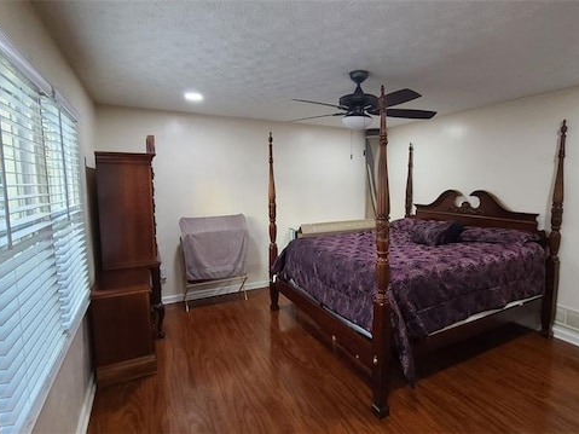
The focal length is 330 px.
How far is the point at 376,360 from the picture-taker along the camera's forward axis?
2.06m

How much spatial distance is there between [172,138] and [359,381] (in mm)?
3303

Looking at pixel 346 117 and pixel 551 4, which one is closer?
pixel 551 4

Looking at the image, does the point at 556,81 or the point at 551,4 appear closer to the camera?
the point at 551,4

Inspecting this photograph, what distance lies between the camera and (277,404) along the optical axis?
7.23ft

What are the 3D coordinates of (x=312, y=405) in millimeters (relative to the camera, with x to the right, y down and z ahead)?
(161, 1262, 2176)

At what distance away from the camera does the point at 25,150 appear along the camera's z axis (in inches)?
55.2

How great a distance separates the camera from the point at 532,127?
3.10 meters

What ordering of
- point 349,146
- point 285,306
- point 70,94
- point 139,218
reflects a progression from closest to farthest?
point 70,94
point 139,218
point 285,306
point 349,146

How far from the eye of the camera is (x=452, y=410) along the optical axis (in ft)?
6.76

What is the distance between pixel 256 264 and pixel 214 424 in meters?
2.66

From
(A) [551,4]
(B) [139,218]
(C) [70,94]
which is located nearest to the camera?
(A) [551,4]

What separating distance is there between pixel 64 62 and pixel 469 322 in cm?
340

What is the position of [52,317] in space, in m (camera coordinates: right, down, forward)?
(-1.09, 0.47, 1.60)

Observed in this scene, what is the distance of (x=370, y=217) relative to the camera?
17.5 ft

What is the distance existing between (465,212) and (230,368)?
3.08m

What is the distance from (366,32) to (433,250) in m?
2.06

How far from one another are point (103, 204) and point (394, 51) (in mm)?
2481

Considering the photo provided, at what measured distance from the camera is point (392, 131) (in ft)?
16.4

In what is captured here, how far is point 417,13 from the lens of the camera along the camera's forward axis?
1594 millimetres

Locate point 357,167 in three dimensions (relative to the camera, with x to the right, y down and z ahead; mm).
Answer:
(1111, -802, 5215)

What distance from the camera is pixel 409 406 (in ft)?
6.98
